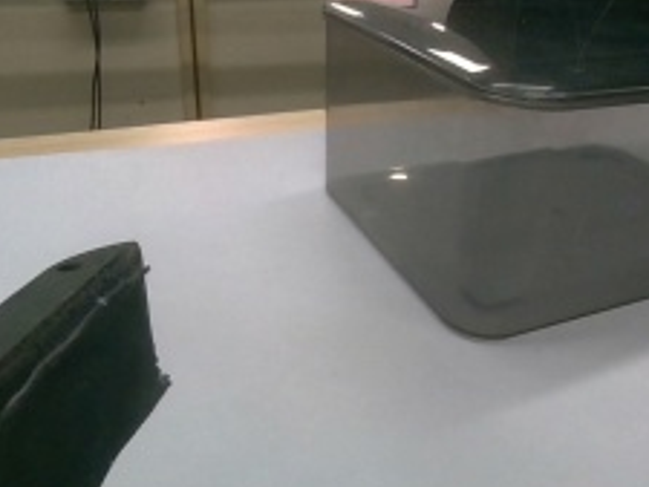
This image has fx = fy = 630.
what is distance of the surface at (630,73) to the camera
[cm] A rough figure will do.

21 cm.

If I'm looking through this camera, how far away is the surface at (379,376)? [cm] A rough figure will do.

23 cm.

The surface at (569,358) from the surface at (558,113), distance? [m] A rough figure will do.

0.10 m.

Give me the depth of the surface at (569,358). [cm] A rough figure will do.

24 cm.

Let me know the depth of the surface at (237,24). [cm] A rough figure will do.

148 cm.

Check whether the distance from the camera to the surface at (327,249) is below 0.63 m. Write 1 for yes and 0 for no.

1

